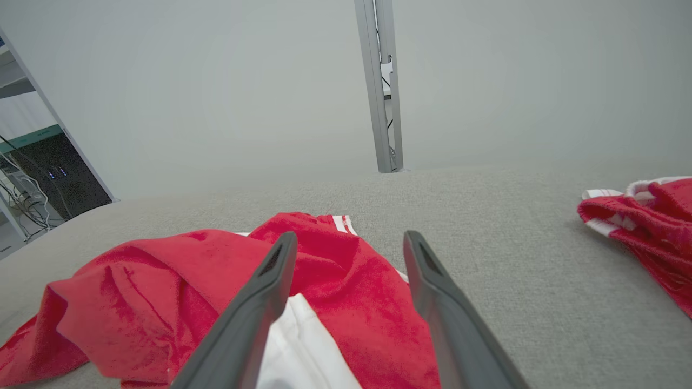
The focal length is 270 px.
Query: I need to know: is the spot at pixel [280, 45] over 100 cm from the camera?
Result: No
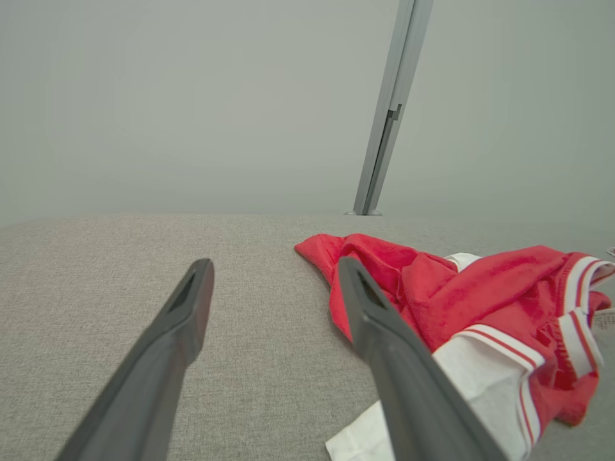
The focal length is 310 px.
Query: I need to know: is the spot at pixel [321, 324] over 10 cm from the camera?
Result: Yes
